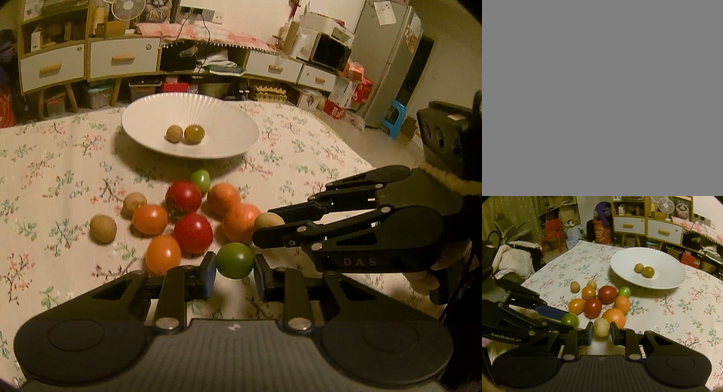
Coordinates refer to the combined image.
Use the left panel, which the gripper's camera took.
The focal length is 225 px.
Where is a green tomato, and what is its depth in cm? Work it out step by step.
Location: (235, 261)
Opposite edges: (234, 279), (236, 242)
Apparent span = √((236 - 234)² + (279 - 242)²) = 37 px
Real span ≈ 2.6 cm
Distance = focal length · real span / apparent span = 225 · 2.6 / 37 = 15.8 cm
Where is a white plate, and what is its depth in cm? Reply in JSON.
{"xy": [229, 120], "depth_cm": 36.9}
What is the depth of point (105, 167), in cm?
25.6
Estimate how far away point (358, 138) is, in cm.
164.0
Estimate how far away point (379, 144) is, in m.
1.769
